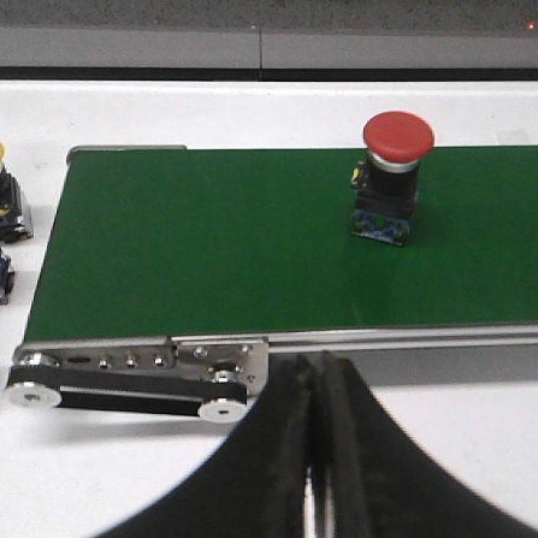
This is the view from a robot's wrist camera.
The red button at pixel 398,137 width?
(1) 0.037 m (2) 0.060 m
(1)
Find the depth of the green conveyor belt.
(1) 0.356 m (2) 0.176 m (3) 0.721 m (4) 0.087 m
(1)
